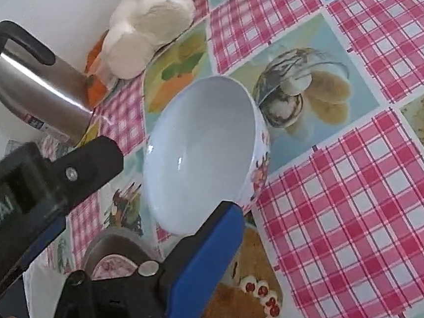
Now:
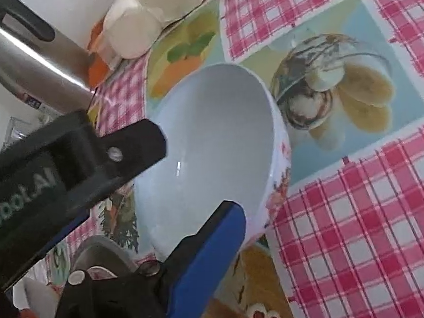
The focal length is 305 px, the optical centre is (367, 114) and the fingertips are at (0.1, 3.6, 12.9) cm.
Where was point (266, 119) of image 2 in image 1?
[250, 120]
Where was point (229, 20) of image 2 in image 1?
[215, 41]
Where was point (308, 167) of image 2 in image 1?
[285, 156]
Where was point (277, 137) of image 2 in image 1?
[258, 130]
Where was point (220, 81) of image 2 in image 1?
[210, 93]
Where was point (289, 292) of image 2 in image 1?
[274, 261]
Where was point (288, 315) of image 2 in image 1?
[274, 282]
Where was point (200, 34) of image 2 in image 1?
[190, 54]
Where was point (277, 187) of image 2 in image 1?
[259, 166]
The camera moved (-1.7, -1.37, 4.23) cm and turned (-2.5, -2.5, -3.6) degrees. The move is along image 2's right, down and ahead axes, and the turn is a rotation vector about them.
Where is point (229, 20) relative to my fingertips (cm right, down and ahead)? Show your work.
Same point in image 1: (215, 41)
Lens distortion: too large to triangulate
Depth ≈ 25.9 cm
Right of the camera ≈ -13.1 cm
Down from the camera ≈ -9.0 cm
From the fingertips = (right, down, depth) - fingertips = (-13.1, -9.0, 25.9) - (0.1, 3.6, 12.9) = (-13.2, -12.6, 13.0) cm
Between the fingers? no
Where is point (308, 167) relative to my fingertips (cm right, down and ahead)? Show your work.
Same point in image 1: (285, 156)
Lens distortion: small
With the camera's turn undone = (285, 156) rotated by (2.5, 2.5, 3.6) degrees = (297, 137)
Shift in y = 137 - 167 = -30 px
Pixels from centre = 137 - 114 = 23 px
Depth = (focal length · move down - pixels from centre · move ahead) / shift = (305 · (-1.37) - 23 · 4.23) / (-30) = (-417.85 - 97.29) / (-30) = -515.14 / (-30) = 17.2 cm
Right of the camera = (x - centre x) · depth / focal length = (308 - 367) · 17.2 / 305 = -3.3 cm
Down from the camera = (y - centre y) · depth / focal length = (167 - 114) · 17.2 / 305 = 3.0 cm
From the fingertips = (right, down, depth) - fingertips = (-3.3, 3.0, 17.2) - (0.1, 3.6, 12.9) = (-3.4, -0.6, 4.3) cm
Between the fingers? no
